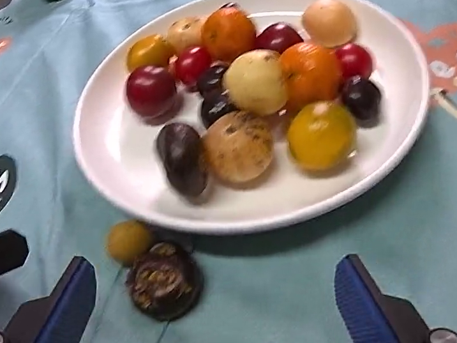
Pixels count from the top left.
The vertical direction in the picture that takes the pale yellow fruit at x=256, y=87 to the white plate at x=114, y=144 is down.
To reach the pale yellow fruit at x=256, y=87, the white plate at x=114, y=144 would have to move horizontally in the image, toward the right.
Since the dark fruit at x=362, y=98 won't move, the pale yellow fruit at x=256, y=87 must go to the right in the image to meet it.
